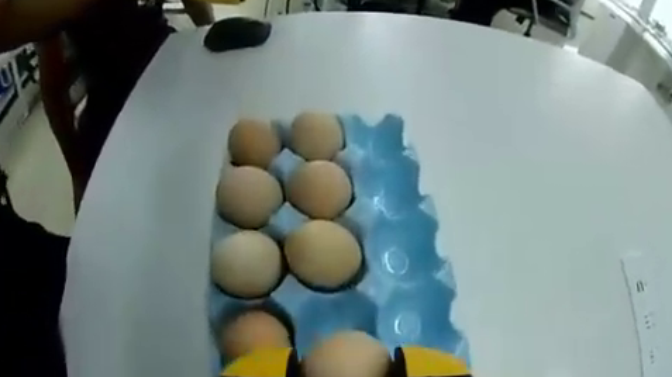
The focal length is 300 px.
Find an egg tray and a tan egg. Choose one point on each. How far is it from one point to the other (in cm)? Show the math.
Egg tray: at (400, 296), depth ~ 17.0 cm
Tan egg: at (321, 249), depth ~ 15.8 cm
Difference in the image plane ~ 5.5 cm
Depth difference = 17.0 - 15.8 = 1.2 cm
Distance = sqrt(difference in the image plane**2 + depth difference**2) = sqrt(5.5**2 + 1.2**2) = 5.6 cm
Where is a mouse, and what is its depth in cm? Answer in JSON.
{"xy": [231, 33], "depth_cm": 33.4}
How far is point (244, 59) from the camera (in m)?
0.333
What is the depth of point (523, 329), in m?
0.185
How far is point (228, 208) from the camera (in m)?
0.172
